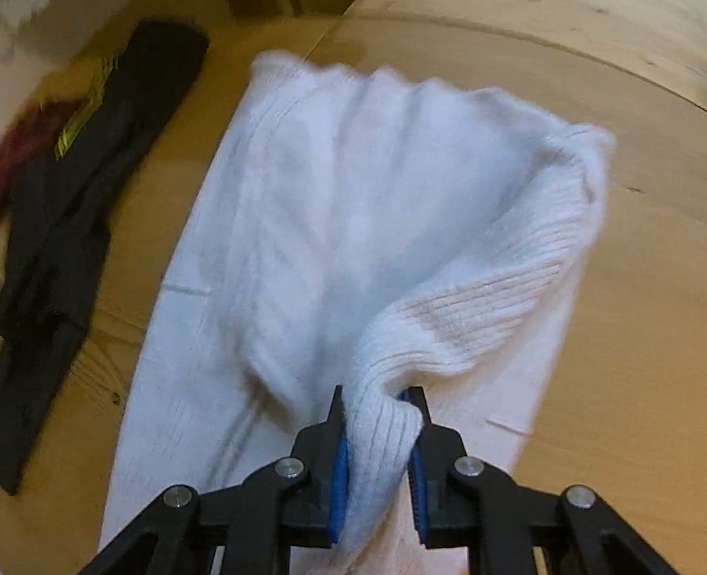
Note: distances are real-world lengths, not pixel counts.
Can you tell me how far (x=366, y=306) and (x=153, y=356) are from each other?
123 millimetres

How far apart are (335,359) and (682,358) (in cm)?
20.3

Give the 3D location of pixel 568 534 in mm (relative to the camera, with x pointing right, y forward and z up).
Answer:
(44, 54, -51)

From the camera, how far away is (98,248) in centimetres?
23.1

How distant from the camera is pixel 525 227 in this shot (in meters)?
0.132

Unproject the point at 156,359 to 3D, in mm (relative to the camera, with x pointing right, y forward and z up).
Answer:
(-110, 183, -39)

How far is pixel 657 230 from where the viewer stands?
0.180m

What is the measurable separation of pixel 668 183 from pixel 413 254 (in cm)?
20.9

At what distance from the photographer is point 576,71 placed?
23.4 cm

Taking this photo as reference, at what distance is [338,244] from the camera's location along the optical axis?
18.3 cm

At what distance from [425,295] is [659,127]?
27.3cm

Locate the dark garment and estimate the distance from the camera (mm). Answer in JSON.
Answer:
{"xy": [71, 236], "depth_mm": 218}

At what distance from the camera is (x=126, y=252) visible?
0.233 metres

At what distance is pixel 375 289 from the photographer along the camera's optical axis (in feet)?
0.559

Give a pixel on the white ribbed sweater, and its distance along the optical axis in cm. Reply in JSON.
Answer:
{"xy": [353, 236], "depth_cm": 18.5}

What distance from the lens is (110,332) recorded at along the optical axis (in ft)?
0.700

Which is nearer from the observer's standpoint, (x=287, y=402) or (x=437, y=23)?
(x=287, y=402)

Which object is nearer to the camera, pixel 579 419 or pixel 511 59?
pixel 579 419

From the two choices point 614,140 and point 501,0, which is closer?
point 614,140
